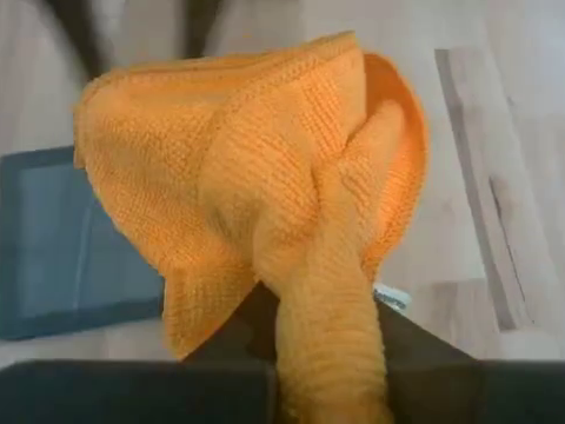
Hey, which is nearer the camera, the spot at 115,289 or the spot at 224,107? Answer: The spot at 224,107
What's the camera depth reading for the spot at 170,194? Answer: Approximately 11.2 cm
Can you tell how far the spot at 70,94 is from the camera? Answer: Approximately 24.7 cm
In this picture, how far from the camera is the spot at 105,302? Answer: Approximately 21.1 cm
